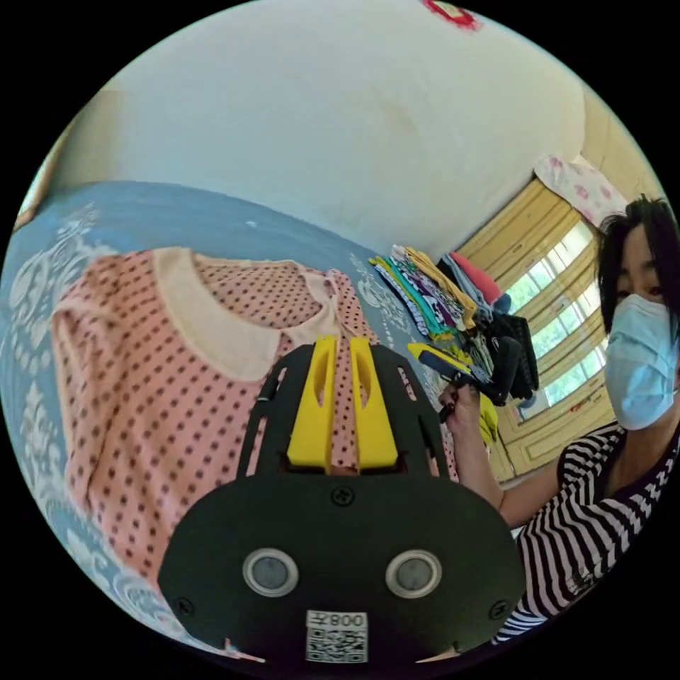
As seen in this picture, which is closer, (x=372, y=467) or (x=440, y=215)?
(x=372, y=467)

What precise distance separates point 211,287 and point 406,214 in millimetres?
869

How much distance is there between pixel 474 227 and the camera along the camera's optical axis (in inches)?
41.90

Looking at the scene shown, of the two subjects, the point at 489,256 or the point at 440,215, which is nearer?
the point at 440,215

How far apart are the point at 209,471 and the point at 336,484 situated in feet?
0.487

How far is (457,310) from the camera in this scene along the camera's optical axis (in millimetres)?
541

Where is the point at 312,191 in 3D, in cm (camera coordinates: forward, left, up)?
(49.6, 9.3, 46.3)

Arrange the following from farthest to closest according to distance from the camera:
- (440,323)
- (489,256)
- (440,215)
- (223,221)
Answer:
(489,256) → (440,215) → (440,323) → (223,221)

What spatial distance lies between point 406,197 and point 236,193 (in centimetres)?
64.7

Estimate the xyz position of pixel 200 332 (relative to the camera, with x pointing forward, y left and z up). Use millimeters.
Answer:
(185, 157, 13)

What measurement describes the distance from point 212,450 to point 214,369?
8.2 centimetres

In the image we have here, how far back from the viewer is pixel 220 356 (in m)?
0.190

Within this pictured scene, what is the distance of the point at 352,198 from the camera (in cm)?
58.1

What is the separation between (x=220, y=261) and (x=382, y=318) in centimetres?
39.2

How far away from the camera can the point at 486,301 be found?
86.0 centimetres

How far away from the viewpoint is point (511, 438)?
41.00 inches

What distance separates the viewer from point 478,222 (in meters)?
1.031

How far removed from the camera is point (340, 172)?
472mm

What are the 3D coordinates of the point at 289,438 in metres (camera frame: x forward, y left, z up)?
(0.067, 0.020, -0.035)

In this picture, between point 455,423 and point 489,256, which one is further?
point 489,256

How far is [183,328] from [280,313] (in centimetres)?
13.5

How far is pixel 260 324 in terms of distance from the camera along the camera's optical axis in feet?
0.801

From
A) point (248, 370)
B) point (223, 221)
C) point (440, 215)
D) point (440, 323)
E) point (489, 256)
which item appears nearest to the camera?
point (248, 370)
